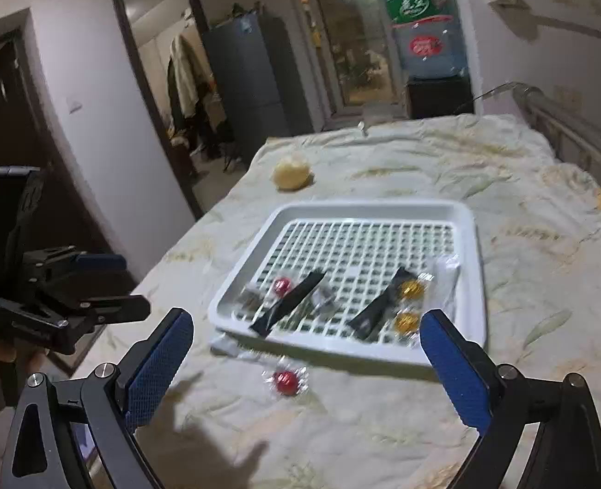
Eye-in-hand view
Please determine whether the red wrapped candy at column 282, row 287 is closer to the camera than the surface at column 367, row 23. yes
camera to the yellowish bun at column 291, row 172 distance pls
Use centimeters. 58.1 cm
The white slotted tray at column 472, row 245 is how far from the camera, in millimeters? 305 mm
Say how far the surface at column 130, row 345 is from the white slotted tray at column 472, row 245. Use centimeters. 49.9 cm
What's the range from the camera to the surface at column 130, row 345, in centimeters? 35.9 cm
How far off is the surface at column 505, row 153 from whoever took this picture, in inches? 18.5 in
